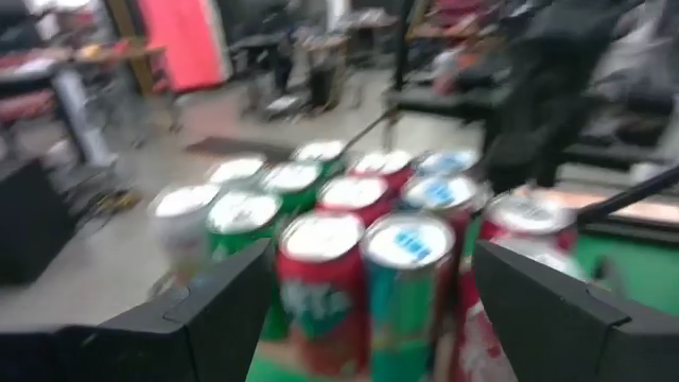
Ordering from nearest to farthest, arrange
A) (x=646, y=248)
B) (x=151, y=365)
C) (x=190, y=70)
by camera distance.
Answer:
(x=151, y=365) → (x=646, y=248) → (x=190, y=70)

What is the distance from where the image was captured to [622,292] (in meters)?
0.294

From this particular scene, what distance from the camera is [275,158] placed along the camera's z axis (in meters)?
3.340

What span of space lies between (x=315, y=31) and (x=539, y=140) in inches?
202.33

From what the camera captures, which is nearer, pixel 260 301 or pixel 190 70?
pixel 260 301

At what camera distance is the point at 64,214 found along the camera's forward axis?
7.360 ft

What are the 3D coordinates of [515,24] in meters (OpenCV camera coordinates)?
(0.303, -0.298, 0.598)

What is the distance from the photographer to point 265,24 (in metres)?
4.194

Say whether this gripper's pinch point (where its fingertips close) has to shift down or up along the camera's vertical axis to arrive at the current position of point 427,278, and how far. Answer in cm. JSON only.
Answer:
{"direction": "down", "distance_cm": 2.9}

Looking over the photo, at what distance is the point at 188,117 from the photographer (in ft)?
15.371

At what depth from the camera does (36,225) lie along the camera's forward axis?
6.502 feet

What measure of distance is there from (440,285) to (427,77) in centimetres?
115.5

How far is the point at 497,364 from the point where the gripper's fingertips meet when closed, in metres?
0.143

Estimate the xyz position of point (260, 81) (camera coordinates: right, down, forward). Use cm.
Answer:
(-111.8, -154.3, 467.0)

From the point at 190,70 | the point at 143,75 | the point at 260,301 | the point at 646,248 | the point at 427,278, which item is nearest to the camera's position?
the point at 260,301

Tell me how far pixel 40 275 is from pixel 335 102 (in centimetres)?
373.9

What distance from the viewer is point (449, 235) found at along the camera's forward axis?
0.210 meters

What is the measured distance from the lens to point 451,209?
0.802ft

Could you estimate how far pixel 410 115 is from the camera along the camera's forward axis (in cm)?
114.1

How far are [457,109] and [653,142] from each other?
767 mm

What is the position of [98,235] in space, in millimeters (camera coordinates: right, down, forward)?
(-1652, 274, 2299)

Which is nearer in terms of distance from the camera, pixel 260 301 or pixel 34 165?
pixel 260 301

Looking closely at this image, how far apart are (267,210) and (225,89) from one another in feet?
20.009

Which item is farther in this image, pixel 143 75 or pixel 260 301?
pixel 143 75

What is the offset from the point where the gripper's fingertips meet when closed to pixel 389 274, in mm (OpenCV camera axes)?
(17, 26, 85)

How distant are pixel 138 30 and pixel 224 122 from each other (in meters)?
1.666

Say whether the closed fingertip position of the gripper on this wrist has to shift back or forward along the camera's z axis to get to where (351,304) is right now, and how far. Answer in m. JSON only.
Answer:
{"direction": "forward", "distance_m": 0.121}
